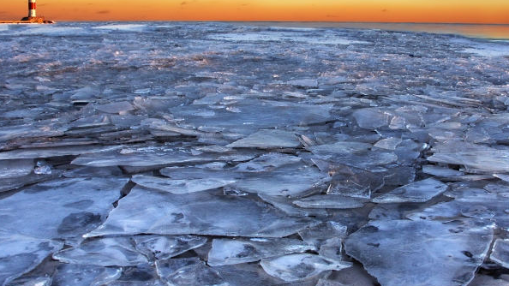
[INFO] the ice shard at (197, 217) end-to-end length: 0.68 m
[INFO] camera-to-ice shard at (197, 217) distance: 1.90 m
